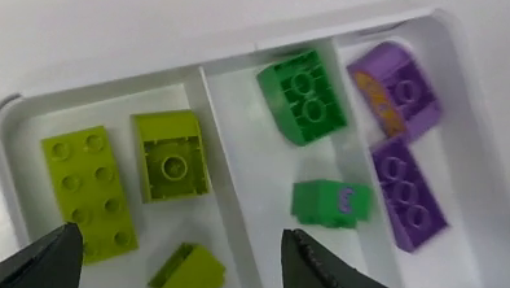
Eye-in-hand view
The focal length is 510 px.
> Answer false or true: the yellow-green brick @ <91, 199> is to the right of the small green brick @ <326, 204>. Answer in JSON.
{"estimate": "false"}
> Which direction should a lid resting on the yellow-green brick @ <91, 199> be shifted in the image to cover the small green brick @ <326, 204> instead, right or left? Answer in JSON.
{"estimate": "right"}
